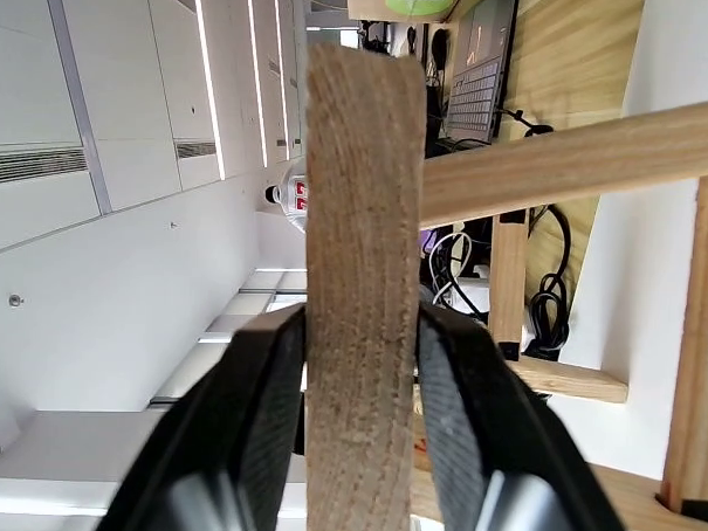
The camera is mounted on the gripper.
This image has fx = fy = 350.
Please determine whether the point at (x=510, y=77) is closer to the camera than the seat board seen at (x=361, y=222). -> No.
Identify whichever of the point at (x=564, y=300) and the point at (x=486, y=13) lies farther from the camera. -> Looks like the point at (x=486, y=13).
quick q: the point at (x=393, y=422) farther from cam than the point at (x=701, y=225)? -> No.
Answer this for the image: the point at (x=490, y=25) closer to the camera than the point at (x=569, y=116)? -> No.
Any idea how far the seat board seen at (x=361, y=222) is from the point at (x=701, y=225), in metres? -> I'd say 0.151 metres.
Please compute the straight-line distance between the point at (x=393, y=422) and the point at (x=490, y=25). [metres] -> roughly 0.750 metres
